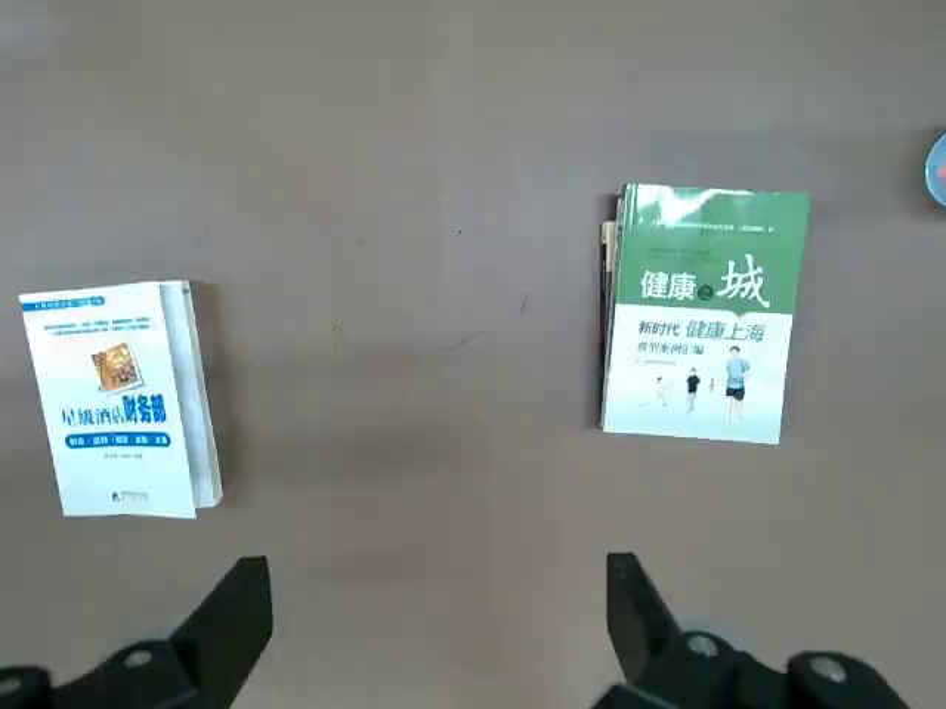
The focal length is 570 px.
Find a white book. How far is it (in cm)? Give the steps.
Pixel: (118, 398)
Edge pixels: (104, 287), (139, 515)
Size in the image = √((139 − 104)² + (515 − 287)²) = 231 px
Actual size ≈ 23.6 cm
Distance from the camera = focal length × actual size / size in the image = 570 × 23.6 / 231 = 58.2 cm
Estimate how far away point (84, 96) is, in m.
0.570
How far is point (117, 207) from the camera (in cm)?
58.4
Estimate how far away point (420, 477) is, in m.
0.616
